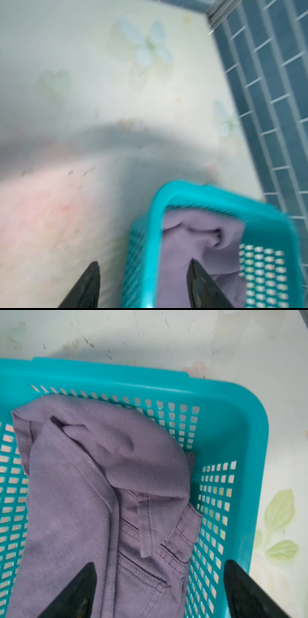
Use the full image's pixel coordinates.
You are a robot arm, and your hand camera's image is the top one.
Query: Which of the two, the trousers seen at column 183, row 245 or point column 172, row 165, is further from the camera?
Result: point column 172, row 165
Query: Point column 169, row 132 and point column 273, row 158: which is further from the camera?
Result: point column 273, row 158
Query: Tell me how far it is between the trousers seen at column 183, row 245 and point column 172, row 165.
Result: 12.5 centimetres
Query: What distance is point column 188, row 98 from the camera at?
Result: 36.1 centimetres
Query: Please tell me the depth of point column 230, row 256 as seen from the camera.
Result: 24.8 centimetres
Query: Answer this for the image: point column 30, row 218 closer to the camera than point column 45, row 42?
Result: yes
